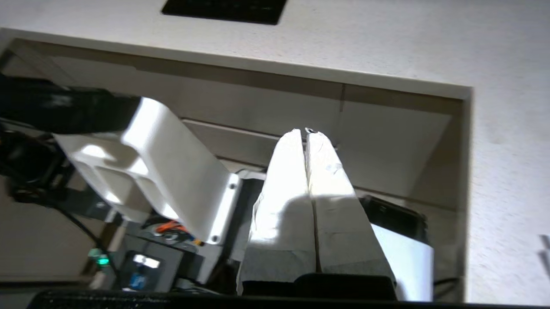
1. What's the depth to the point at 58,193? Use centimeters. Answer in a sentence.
The depth of the point at 58,193 is 57.0 cm.
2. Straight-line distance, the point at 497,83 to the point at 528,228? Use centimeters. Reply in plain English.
Straight-line distance, the point at 497,83 to the point at 528,228: 24.4 cm.
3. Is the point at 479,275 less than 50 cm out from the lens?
Yep.
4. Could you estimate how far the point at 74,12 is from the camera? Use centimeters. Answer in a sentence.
The camera is separated from the point at 74,12 by 78.7 cm.
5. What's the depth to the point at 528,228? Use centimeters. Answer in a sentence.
The point at 528,228 appears at a camera distance of 38.4 cm.
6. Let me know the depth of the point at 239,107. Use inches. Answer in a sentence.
In camera coordinates, the point at 239,107 has a depth of 31.2 in.
